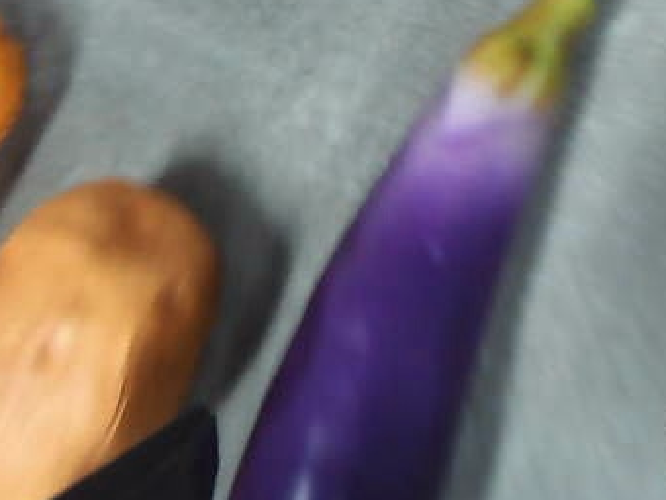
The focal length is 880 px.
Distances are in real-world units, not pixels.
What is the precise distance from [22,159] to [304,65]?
0.10m

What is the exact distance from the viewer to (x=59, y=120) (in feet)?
0.92

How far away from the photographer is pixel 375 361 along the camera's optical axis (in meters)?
0.20

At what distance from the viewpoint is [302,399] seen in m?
0.20

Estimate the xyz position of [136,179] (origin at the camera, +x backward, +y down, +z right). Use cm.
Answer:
(-27.1, -2.1, -5.8)

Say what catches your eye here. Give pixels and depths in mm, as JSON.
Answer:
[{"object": "eggplant", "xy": [371, 381], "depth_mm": 198}, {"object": "potato", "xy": [55, 344], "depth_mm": 220}]

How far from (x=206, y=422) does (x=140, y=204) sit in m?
0.12

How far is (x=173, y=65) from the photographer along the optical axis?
0.874ft

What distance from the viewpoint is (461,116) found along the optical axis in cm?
21.4

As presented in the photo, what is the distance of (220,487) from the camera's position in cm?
25.5

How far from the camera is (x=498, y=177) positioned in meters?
0.21

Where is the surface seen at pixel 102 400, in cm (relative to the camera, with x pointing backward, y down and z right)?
(-21.9, 3.5, -5.4)

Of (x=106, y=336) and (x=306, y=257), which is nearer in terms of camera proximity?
(x=106, y=336)

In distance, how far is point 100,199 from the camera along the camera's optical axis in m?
0.23

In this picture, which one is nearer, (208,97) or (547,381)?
(547,381)

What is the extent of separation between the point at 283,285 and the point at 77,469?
70 mm

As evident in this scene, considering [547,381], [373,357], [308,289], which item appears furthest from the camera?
[308,289]

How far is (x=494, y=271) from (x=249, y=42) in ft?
0.33
